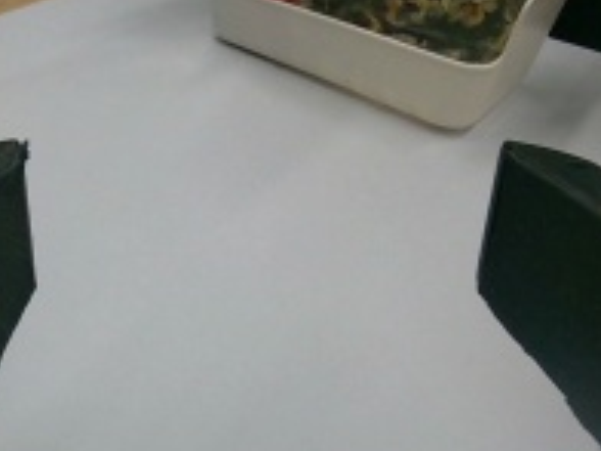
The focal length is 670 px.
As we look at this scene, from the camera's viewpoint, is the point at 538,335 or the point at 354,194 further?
the point at 354,194

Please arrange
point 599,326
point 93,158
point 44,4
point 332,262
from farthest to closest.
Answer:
1. point 44,4
2. point 93,158
3. point 332,262
4. point 599,326

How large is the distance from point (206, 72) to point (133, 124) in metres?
0.09

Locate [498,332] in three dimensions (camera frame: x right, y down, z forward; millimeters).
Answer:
(88, 48, 316)

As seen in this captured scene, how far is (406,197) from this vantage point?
38.8 cm

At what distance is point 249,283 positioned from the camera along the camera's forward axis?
1.023 feet

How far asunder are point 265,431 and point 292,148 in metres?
0.20

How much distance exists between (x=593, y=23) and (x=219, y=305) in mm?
513

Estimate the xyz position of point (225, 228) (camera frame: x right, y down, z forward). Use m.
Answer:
(-0.039, 0.002, 0.341)

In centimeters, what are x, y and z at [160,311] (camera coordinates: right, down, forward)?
(-6.2, 3.8, 28.8)

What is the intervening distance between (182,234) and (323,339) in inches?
3.55

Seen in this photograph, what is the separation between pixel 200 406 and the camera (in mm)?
255

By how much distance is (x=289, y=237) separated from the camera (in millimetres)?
344

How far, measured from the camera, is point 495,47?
463 millimetres

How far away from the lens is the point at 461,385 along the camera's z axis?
0.29 meters

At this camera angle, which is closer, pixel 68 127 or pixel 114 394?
pixel 114 394

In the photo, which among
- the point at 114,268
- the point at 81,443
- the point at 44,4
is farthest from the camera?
the point at 44,4

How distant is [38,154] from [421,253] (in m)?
0.22

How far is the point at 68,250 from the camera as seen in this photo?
309mm

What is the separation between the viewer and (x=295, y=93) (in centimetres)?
46.8

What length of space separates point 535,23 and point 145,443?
1.156 feet

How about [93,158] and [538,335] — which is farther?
[93,158]

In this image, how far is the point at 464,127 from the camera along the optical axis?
457 mm
